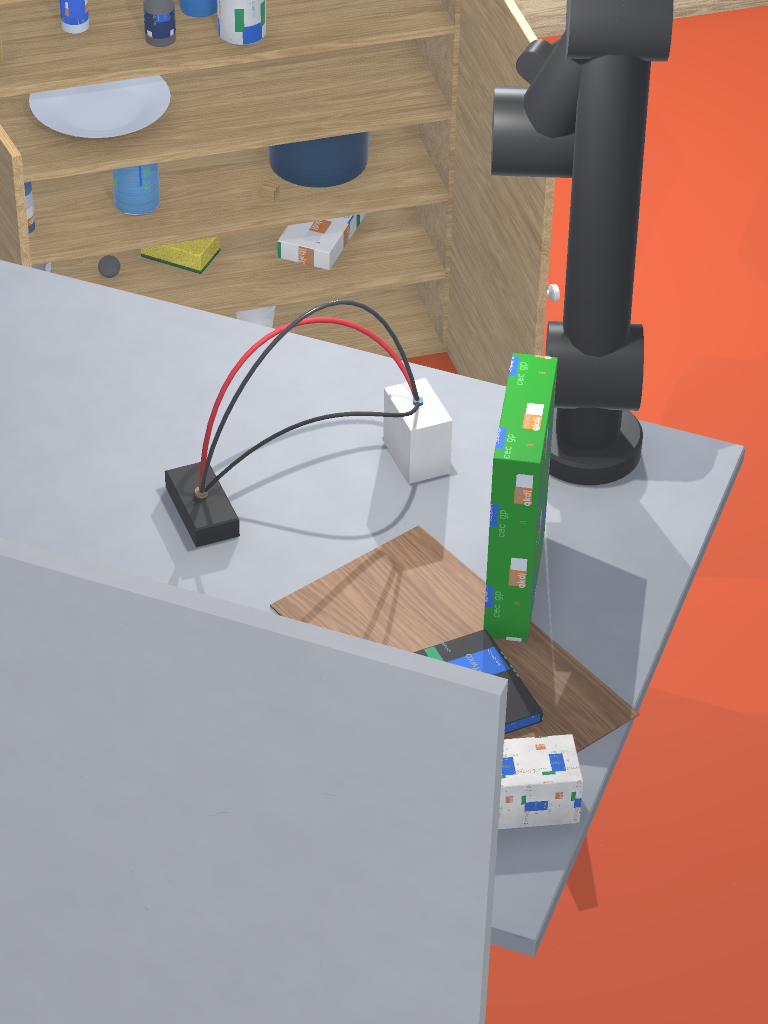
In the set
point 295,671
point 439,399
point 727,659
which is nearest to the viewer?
point 295,671

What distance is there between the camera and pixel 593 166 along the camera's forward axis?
3.078 m

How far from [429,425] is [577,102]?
437 mm

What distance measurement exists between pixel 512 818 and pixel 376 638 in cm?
32.1

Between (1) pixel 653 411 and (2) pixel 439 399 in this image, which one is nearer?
(2) pixel 439 399

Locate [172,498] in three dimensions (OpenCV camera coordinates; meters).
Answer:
(-0.259, -0.016, 3.262)

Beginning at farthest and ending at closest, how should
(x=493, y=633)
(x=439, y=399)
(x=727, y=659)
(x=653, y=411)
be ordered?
(x=653, y=411) → (x=727, y=659) → (x=439, y=399) → (x=493, y=633)

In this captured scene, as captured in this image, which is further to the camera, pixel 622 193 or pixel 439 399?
pixel 439 399

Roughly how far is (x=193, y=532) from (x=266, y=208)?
1.236m

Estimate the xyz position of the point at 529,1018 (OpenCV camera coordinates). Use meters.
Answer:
(0.194, 0.675, 3.554)

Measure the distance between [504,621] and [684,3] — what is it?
260.2 cm

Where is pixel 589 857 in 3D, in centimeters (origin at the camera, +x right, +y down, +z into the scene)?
(29.0, 48.7, 376.1)

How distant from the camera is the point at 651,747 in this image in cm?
391.7

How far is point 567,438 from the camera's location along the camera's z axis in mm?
3297

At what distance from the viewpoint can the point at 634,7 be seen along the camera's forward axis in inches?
116.71

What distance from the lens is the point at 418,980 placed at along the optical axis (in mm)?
2505

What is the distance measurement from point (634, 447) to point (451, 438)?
22.9 centimetres

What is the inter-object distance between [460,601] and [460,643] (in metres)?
0.087

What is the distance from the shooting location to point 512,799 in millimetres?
2856

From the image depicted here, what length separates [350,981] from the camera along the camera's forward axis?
8.348 ft

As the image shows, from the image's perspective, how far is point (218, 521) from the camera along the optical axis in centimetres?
319.6

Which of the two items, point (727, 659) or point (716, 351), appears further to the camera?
point (716, 351)

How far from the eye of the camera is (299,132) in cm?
420.1
